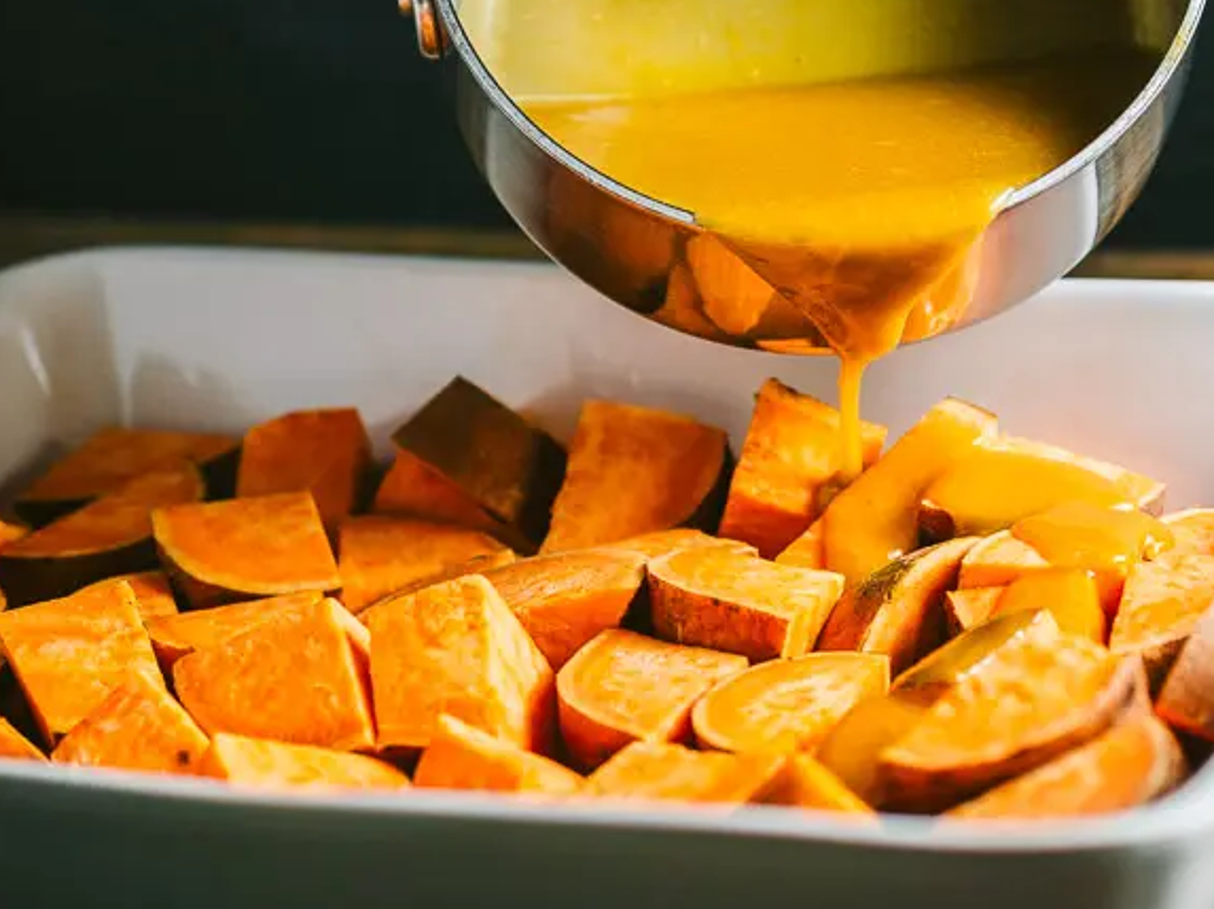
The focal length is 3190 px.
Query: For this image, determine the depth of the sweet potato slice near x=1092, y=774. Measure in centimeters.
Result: 54.0 cm
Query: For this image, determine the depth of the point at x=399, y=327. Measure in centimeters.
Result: 76.6 cm
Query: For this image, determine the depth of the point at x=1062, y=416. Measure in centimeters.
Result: 72.6 cm
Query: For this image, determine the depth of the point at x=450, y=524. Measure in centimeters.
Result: 72.5 cm
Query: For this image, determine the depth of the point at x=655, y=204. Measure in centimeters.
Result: 62.5 cm
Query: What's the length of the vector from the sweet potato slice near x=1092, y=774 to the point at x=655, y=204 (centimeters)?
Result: 15.0 cm
